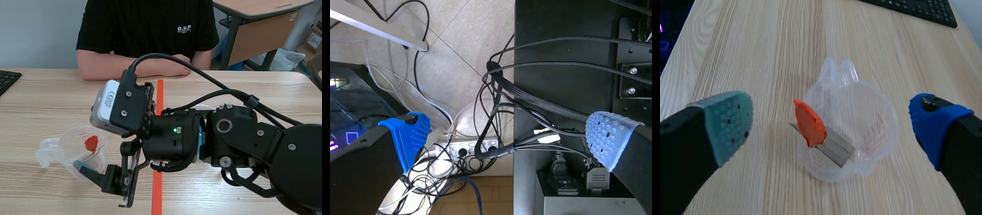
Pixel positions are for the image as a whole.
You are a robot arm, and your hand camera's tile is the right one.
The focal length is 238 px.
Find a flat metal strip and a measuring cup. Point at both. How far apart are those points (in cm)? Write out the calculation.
Flat metal strip: at (836, 150), depth ≈ 27.8 cm
Measuring cup: at (873, 128), depth ≈ 26.1 cm
Gap across the image ≈ 5.0 cm
Depth gap = 27.8 - 26.1 = 1.7 cm
Total distance = √(gap across the image² + depth gap²) = √(5.0² + 1.7²) = 5.3 cm
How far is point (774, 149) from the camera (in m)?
0.263
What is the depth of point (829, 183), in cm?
26.1
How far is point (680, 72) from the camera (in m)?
0.279
